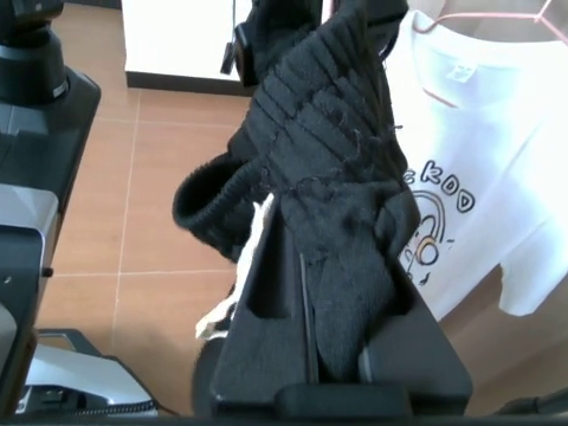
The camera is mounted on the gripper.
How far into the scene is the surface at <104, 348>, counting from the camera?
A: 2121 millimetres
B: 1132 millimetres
B
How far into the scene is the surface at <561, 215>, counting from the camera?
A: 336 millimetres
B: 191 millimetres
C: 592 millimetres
C
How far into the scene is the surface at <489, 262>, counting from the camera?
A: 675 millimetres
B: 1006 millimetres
A
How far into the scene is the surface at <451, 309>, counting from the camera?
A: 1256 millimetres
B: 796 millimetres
B
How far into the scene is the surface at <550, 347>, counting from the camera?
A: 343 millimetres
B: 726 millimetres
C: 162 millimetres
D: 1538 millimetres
B
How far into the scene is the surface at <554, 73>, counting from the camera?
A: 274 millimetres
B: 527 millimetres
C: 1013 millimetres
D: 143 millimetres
B
